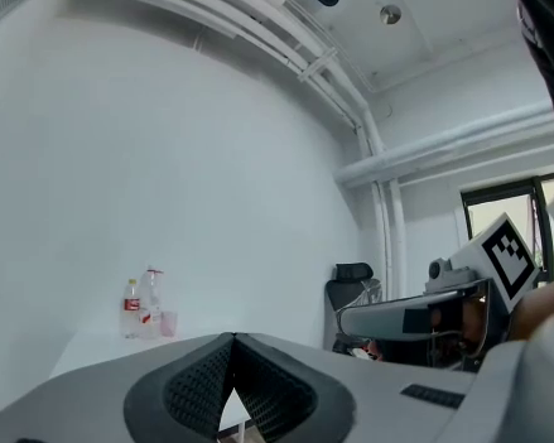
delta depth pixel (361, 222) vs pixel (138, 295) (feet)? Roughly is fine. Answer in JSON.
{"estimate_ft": 6}
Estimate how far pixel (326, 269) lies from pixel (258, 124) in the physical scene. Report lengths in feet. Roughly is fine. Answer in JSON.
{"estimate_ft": 4}
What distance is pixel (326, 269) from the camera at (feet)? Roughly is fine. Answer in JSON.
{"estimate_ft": 5}
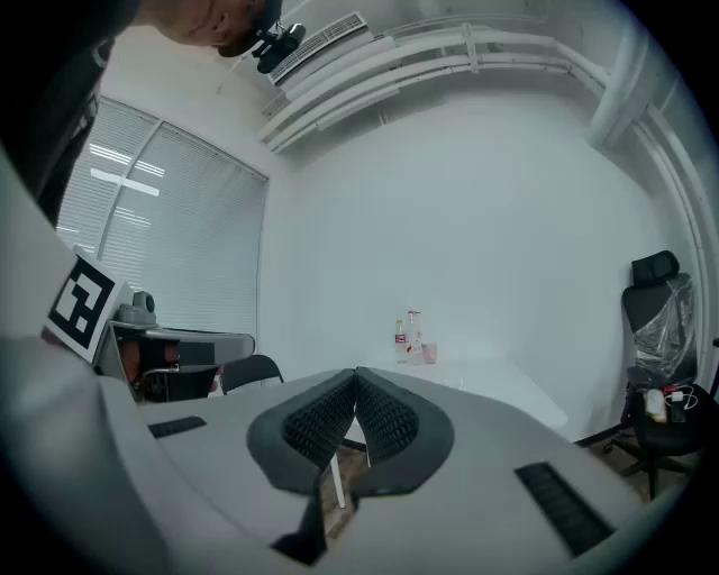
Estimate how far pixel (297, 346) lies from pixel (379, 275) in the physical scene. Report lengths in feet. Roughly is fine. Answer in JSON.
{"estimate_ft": 3}
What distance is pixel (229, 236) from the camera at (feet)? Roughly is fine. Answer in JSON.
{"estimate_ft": 3}
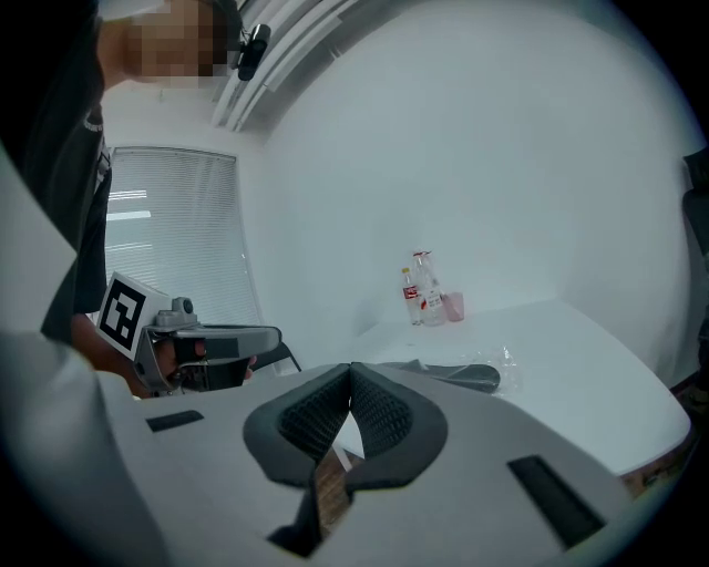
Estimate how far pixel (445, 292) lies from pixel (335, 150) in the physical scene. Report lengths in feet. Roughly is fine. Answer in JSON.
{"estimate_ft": 3}
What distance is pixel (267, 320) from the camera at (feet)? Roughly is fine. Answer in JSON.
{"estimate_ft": 4}
